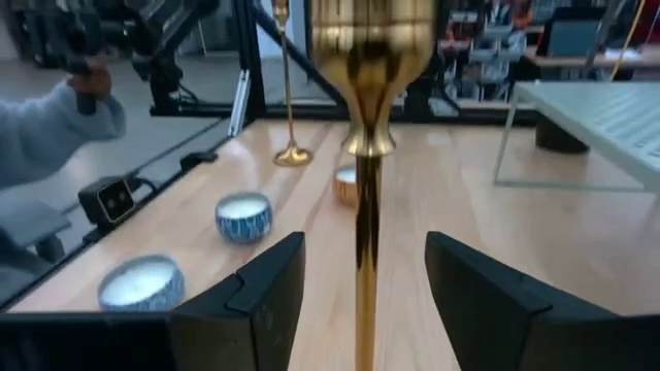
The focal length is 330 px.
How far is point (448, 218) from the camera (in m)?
0.39
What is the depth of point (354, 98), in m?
0.07
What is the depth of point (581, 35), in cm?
190.2
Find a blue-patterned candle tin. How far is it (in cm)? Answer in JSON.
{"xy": [243, 210], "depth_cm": 36.5}
